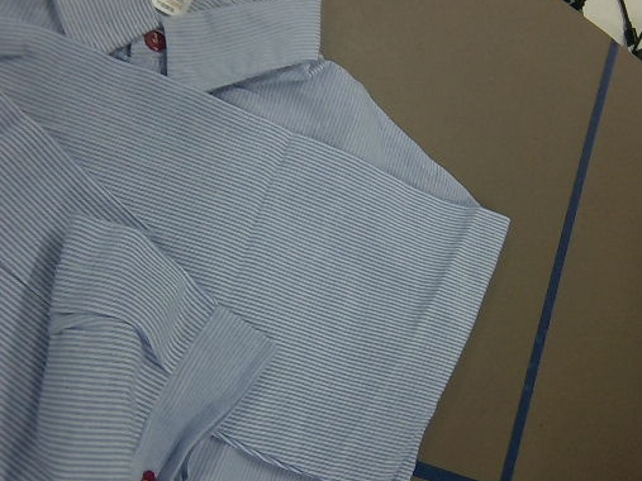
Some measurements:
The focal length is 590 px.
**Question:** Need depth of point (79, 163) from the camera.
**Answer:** 12.5 in

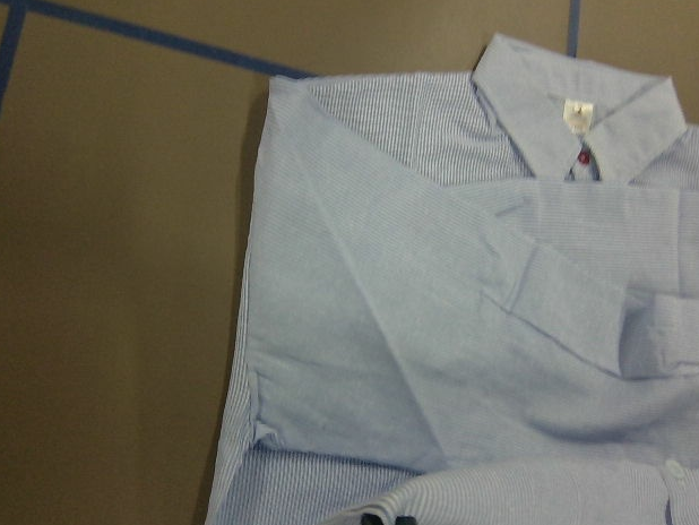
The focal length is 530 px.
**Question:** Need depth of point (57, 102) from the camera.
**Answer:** 13.1 in

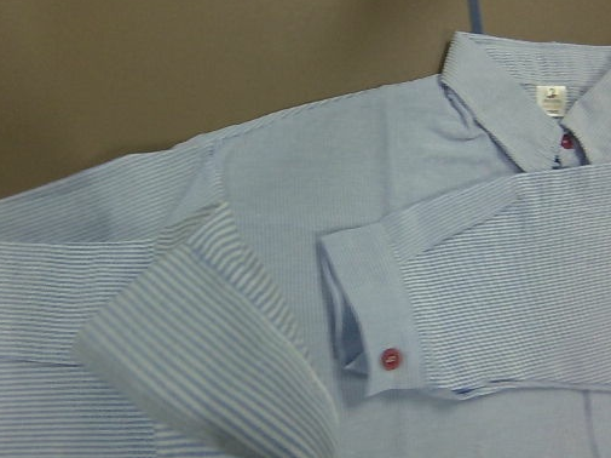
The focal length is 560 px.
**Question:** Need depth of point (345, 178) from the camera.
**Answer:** 14.6 in

